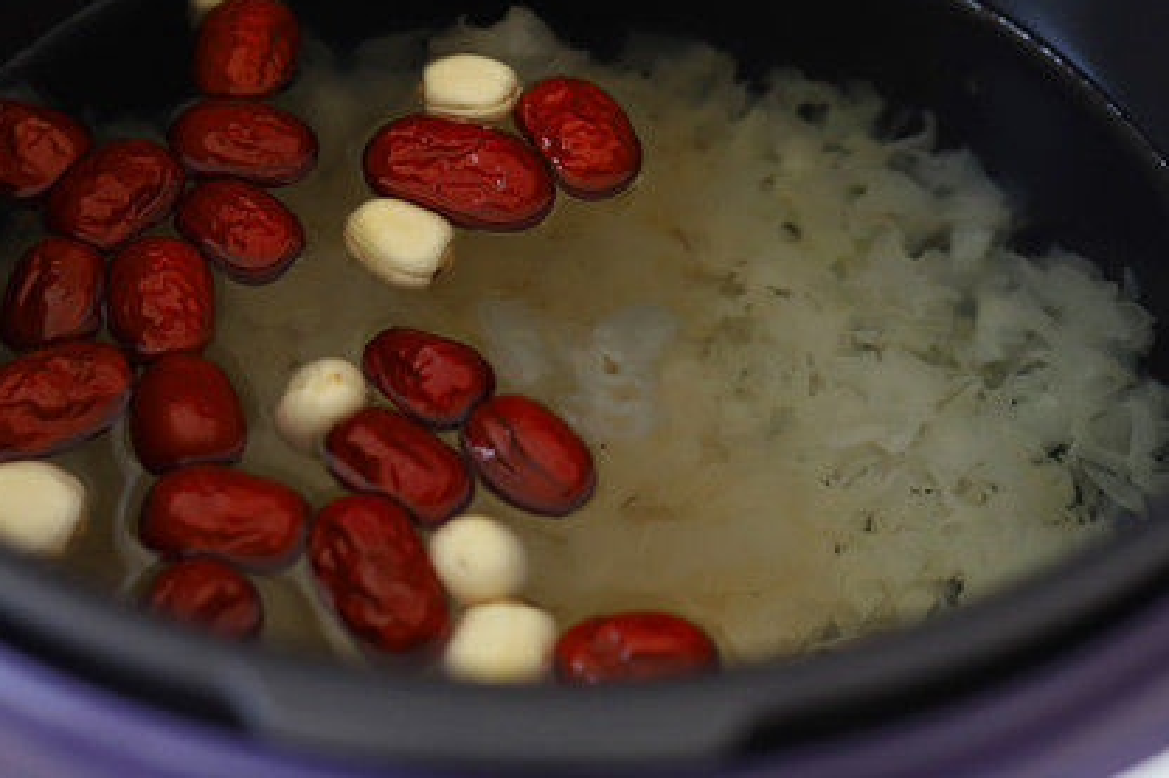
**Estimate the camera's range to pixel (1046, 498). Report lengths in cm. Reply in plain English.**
About 47.7 cm.

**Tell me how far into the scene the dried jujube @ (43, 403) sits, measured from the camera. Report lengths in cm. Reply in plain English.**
Its depth is about 47.1 cm.

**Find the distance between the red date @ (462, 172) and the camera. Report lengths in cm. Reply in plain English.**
50.7 cm, roughly.

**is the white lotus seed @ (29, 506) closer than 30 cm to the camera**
No

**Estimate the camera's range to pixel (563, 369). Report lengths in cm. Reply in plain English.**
Somewhere near 49.2 cm.

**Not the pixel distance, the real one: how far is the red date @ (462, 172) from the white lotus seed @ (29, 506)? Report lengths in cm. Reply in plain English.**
Somewhere around 9.2 cm.

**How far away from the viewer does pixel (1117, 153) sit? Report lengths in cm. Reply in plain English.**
Roughly 52.1 cm from the viewpoint.

